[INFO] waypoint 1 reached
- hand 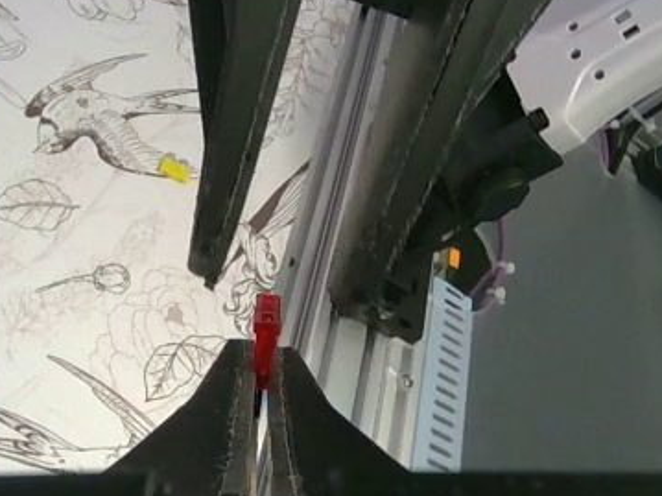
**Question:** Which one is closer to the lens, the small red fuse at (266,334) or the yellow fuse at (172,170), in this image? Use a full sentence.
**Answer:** In this photo, of the small red fuse at (266,334) and the yellow fuse at (172,170), the one closer to the camera is the small red fuse.

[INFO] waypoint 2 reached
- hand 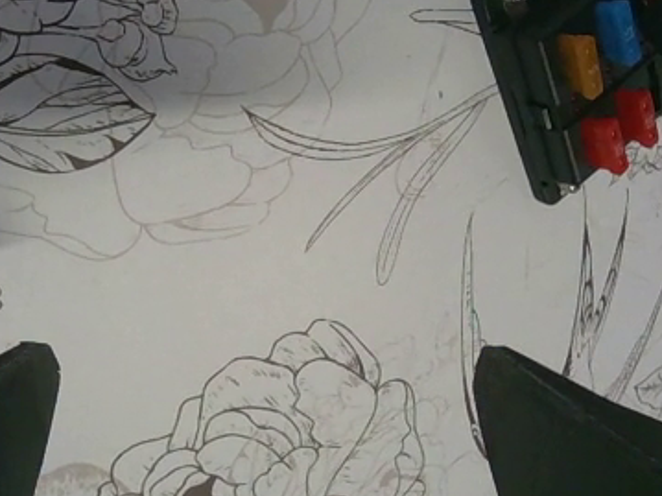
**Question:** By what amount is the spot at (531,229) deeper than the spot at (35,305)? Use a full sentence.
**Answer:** Relative to the spot at (35,305), the spot at (531,229) is further back by 9 centimetres.

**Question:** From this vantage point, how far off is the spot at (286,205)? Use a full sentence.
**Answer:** Relative to the camera, the spot at (286,205) sits at a depth of 21 centimetres.

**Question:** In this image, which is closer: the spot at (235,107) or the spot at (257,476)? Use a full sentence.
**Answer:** Of the spot at (235,107) and the spot at (257,476), the one in front from the camera's view is the spot at (235,107).

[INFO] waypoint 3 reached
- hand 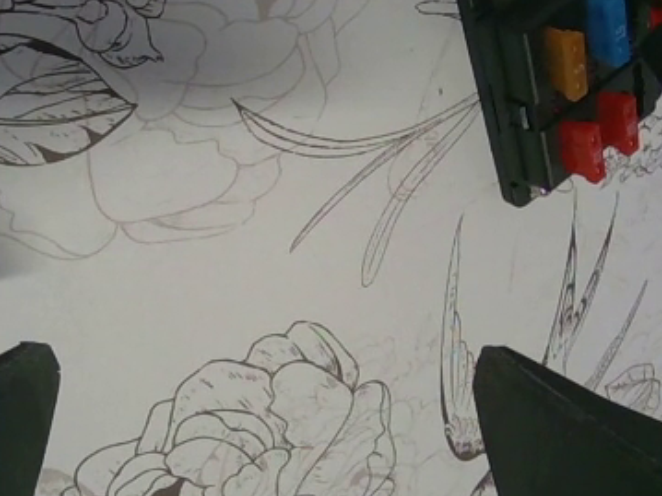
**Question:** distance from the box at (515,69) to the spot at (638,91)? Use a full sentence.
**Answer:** The distance from the box at (515,69) to the spot at (638,91) is 4 centimetres.

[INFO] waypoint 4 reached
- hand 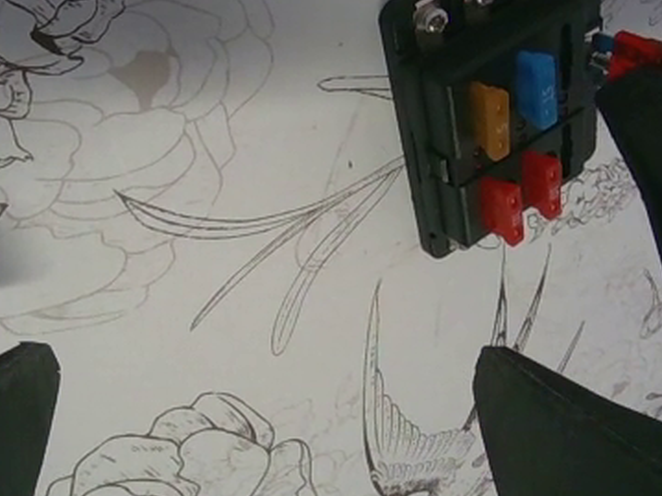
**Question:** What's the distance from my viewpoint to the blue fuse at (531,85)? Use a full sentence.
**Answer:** The distance from the camera to the blue fuse at (531,85) comes out to 19 centimetres.

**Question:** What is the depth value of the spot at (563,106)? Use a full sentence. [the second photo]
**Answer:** The photo places the spot at (563,106) at a depth of 22 centimetres.

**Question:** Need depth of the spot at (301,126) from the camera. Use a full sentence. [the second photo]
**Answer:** The spot at (301,126) has a depth from the camera of 20 centimetres.

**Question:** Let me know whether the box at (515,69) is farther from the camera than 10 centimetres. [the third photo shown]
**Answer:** Yes

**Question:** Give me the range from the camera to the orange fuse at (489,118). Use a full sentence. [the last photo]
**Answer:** The camera sees the orange fuse at (489,118) at a depth of 19 centimetres.

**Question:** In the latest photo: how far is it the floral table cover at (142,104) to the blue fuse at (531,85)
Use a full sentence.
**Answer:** In the real scene, the floral table cover at (142,104) and the blue fuse at (531,85) are separated by 10 centimetres, point to point.

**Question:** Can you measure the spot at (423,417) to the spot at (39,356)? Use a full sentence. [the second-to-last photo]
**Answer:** Going straight from the spot at (423,417) to the spot at (39,356) covers 17 centimetres.

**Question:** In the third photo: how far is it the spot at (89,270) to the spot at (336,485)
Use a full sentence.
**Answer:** As the crow flies, the spot at (89,270) to the spot at (336,485) is 14 centimetres.

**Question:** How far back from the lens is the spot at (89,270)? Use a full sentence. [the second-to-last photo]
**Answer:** The spot at (89,270) has a depth from the camera of 17 centimetres.

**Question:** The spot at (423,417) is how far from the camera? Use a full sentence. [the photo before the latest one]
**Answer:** Looking through the camera, the spot at (423,417) is about 28 centimetres away.

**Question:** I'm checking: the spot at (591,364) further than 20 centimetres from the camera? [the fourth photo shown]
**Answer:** Yes

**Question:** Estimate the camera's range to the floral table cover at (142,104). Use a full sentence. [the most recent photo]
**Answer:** The distance from the camera to the floral table cover at (142,104) is 16 centimetres.

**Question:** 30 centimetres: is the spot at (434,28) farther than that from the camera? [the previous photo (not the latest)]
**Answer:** No

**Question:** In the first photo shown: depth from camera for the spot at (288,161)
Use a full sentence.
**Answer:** The spot at (288,161) appears at a camera distance of 53 centimetres.

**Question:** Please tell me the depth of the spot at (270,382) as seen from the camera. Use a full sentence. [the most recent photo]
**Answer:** Judging by eye, the spot at (270,382) is 22 centimetres from the camera.

